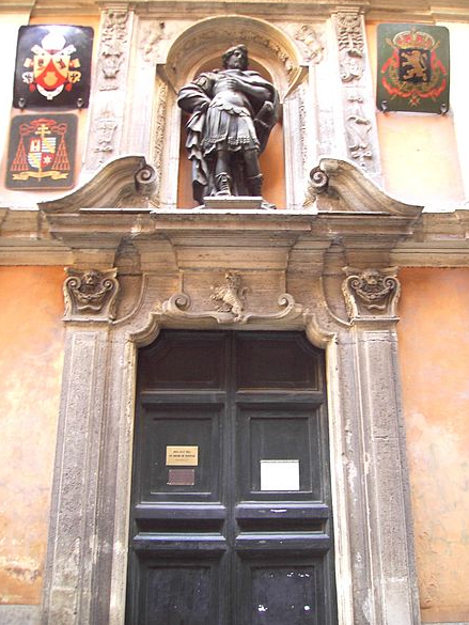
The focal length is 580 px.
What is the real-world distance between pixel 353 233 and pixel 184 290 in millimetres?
1353

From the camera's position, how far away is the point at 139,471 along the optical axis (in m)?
4.25

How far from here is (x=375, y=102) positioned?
17.1 feet

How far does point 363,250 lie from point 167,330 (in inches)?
65.4

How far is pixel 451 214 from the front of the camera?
458cm

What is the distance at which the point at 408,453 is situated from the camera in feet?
13.7

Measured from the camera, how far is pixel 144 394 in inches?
174

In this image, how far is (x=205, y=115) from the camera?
196 inches

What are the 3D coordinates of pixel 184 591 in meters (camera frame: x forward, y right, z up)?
(4.05, -0.35, -1.95)

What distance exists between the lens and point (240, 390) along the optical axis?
14.6 feet

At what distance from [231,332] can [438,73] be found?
3.10 m

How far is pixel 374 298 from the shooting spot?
4379mm

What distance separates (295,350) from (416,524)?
152cm

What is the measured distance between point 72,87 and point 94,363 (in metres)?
2.62

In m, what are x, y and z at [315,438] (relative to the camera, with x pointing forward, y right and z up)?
(4.36, 0.61, -0.95)

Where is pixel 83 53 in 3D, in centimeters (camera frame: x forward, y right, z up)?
(530, -138, 238)

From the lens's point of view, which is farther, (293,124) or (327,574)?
(293,124)

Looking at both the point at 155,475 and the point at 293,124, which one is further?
the point at 293,124

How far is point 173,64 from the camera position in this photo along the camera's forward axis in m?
5.49

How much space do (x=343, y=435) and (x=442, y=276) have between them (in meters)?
1.55
